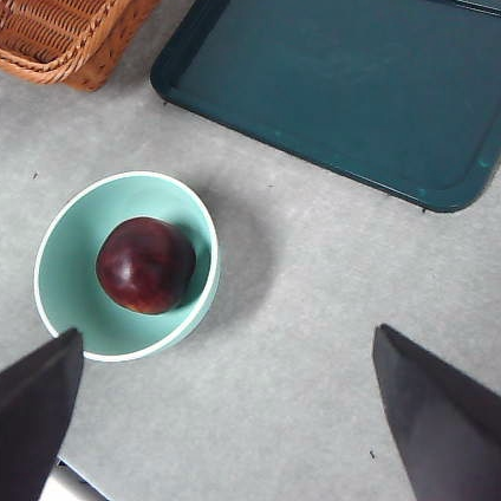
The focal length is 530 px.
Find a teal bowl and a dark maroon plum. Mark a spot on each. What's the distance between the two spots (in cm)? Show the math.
Teal bowl: at (70, 297), depth ≈ 35.3 cm
Dark maroon plum: at (145, 258), depth ≈ 32.2 cm
Offset in the image plane ≈ 6.1 cm
Depth offset = 35.3 - 32.2 = 3.1 cm
Straight-line distance = sqrt(offset in the image plane^2 + depth offset^2) = sqrt(6.1^2 + 3.1^2) = 6.8 cm
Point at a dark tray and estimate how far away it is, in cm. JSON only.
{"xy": [392, 80], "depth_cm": 38.0}
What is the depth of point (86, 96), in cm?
46.0
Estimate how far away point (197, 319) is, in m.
0.325
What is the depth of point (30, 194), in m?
0.437
